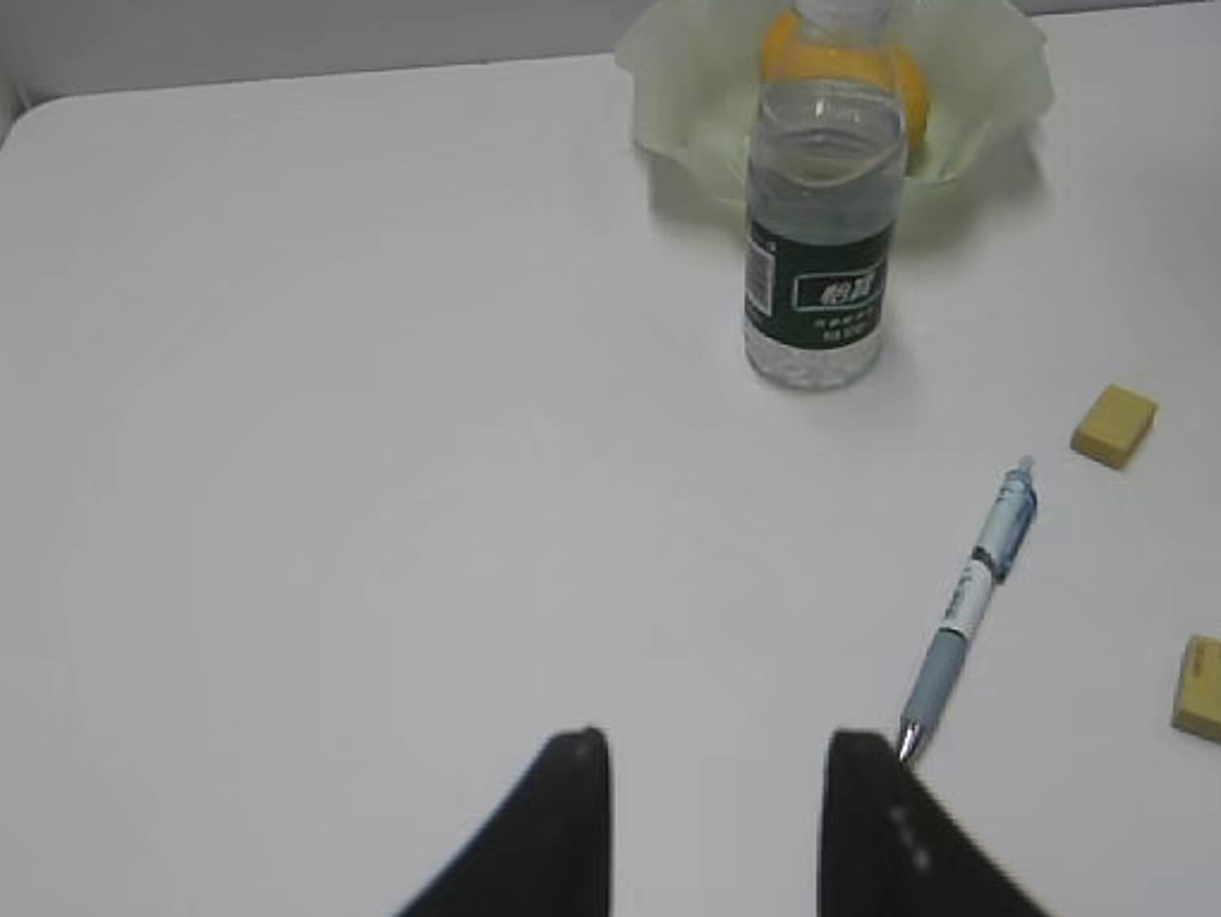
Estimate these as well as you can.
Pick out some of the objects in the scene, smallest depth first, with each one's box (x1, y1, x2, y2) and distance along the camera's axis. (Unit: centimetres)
1. blue pen: [898, 457, 1037, 764], 43.8 cm
2. small yellow block: [1070, 385, 1159, 469], 46.5 cm
3. orange fruit: [761, 10, 931, 151], 58.7 cm

